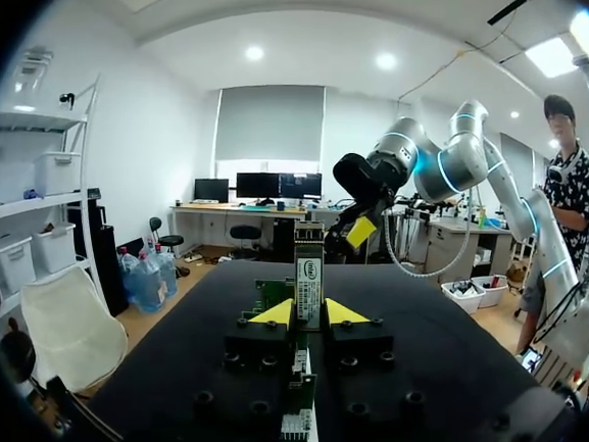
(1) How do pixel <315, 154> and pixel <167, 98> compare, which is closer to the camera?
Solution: pixel <167, 98>
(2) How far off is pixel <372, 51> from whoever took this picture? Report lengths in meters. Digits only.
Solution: 1.7
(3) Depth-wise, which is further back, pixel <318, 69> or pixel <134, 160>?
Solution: pixel <318, 69>
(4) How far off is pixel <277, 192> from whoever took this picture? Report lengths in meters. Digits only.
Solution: 2.8
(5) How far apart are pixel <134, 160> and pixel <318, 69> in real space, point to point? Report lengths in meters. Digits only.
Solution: 2.5
